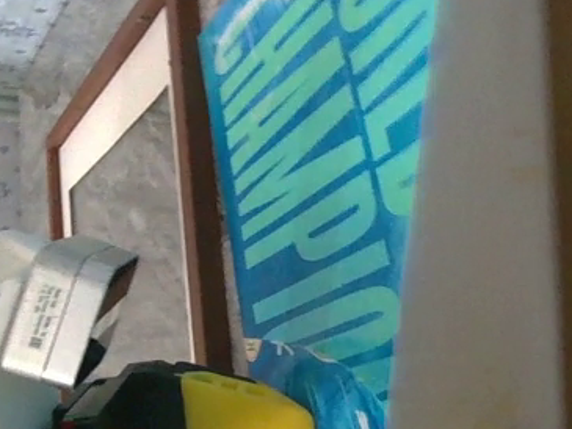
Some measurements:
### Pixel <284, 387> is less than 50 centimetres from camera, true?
yes

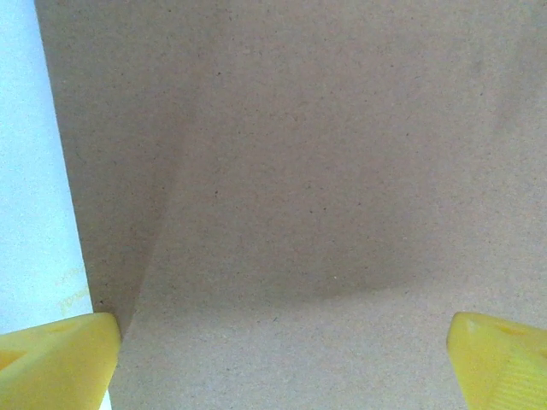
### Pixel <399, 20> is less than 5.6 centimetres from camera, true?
no

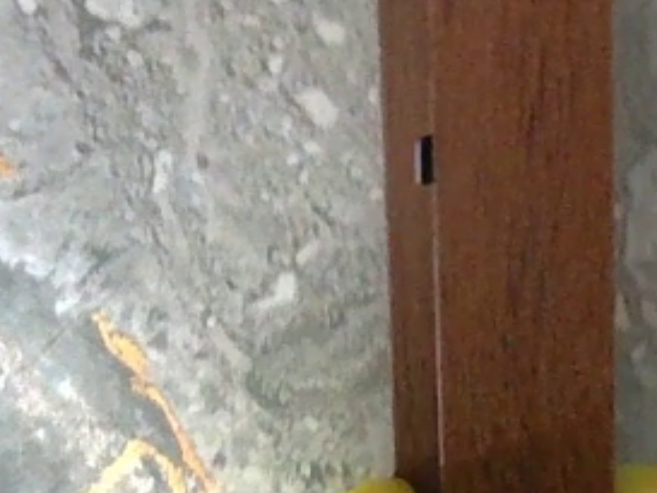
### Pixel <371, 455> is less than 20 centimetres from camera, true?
yes

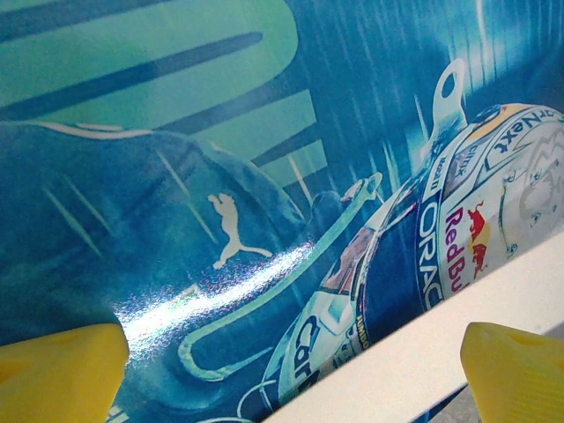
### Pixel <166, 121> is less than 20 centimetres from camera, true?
yes

